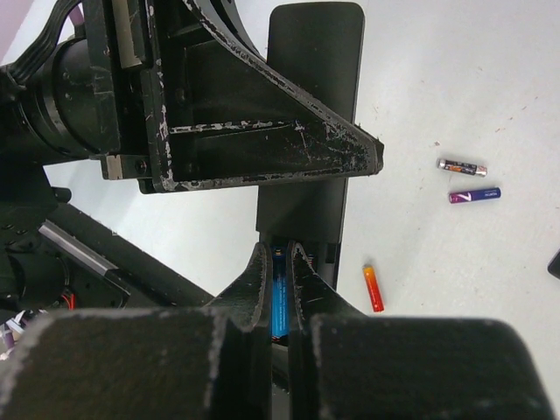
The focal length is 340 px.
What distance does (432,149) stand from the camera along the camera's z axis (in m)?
0.34

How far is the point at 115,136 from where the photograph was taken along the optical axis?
0.13 m

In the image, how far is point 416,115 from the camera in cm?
34.7

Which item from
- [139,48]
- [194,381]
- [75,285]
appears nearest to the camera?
[194,381]

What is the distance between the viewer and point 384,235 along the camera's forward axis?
343 mm

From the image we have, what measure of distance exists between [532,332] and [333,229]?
282mm

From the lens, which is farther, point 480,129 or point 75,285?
point 75,285

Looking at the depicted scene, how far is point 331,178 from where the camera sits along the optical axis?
0.434 feet

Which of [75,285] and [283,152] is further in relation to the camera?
[75,285]

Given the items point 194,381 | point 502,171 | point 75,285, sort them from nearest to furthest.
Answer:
point 194,381 → point 502,171 → point 75,285

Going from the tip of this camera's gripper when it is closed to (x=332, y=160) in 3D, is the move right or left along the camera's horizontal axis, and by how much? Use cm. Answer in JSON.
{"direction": "right", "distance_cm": 2.0}

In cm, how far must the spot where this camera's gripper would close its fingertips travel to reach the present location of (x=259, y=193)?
2.7

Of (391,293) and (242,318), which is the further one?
(391,293)

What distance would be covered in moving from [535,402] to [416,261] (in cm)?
32.6

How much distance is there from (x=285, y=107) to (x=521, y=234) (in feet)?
0.97

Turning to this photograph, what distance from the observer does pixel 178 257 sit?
1.283 ft

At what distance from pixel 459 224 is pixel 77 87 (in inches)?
12.77

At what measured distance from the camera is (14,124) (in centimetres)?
16.8

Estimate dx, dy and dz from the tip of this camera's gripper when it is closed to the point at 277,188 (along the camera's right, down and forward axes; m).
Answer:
(-0.001, -0.027, 0.001)

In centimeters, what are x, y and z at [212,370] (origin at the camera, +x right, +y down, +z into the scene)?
(-0.7, 1.5, 3.3)

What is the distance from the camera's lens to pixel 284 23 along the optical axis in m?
0.14

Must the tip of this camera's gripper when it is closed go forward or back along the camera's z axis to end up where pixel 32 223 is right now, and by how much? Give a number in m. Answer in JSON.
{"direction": "forward", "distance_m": 0.066}

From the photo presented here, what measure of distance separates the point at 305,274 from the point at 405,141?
28.3 centimetres

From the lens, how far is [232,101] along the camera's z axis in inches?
5.43

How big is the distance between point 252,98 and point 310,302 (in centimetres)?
8.7

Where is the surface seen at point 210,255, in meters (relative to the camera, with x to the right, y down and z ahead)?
(-0.082, 0.049, 0.382)

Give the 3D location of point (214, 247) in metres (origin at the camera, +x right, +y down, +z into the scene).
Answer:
(-0.077, 0.039, 0.382)
